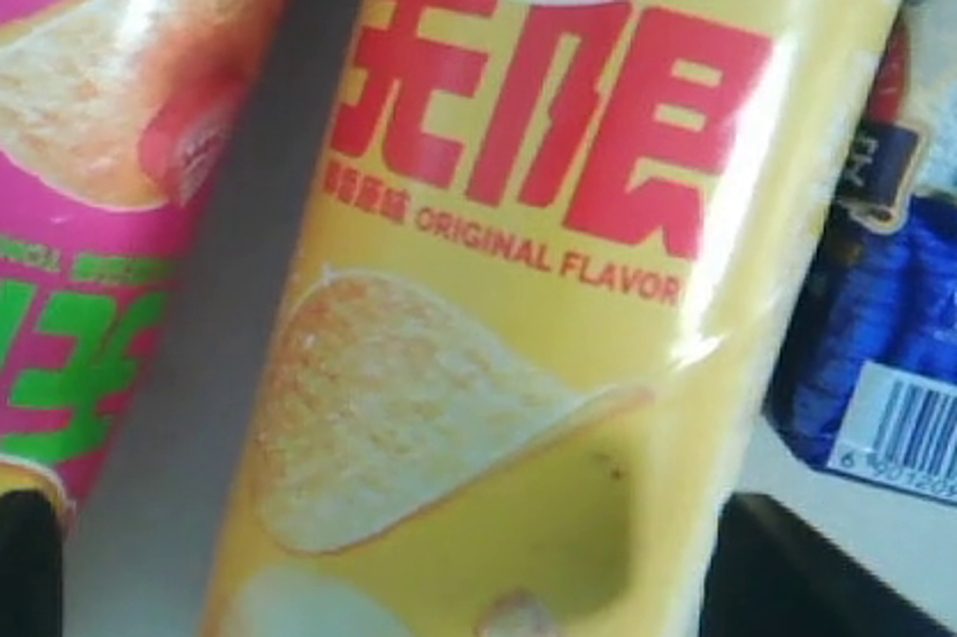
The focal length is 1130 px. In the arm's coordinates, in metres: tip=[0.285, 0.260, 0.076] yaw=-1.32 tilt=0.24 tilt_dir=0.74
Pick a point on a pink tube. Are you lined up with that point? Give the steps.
Pink tube: pixel (12, 111)
Where the gripper would land: (401, 534)
Gap right in the image: about -0.046 m
Gap up in the image: about 0.047 m
Image right, in the arm's axes = (cos(yaw), sin(yaw)) = (cos(-1.32), sin(-1.32)) = (0.248, -0.969)
Image up, in the arm's axes = (-sin(yaw), cos(yaw)) = (0.969, 0.248)
Move = gap right * image right + gap up * image up = -0.046 * (0.248, -0.969) + 0.047 * (0.969, 0.248) = (0.034, 0.056) m
New position = tip + move = (0.285, 0.260) + (0.034, 0.056) = (0.319, 0.316) m
Length of the move = sqrt(0.034^2 + 0.056^2) = 0.066 m
Lined up (within 0.02 m)? 0.066 >= 0.02, so no
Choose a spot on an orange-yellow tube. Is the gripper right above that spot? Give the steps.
Orange-yellow tube: pixel (539, 295)
Where the gripper would land: (401, 534)
Gap right in the image: about 0.014 m
Gap up in the image: about 0.028 m
Image right, in the arm's axes = (cos(yaw), sin(yaw)) = (cos(-1.32), sin(-1.32)) = (0.248, -0.969)
Image up, in the arm's axes = (-sin(yaw), cos(yaw)) = (0.969, 0.248)
Move = gap right * image right + gap up * image up = 0.014 * (0.248, -0.969) + 0.028 * (0.969, 0.248) = (0.031, -0.007) m
New position = tip + move = (0.285, 0.260) + (0.031, -0.007) = (0.316, 0.253) m
Length of the move = sqrt(0.031^2 + (-0.007)^2) = 0.032 m
Lined up (within 0.02 m)? 0.032 >= 0.02, so no
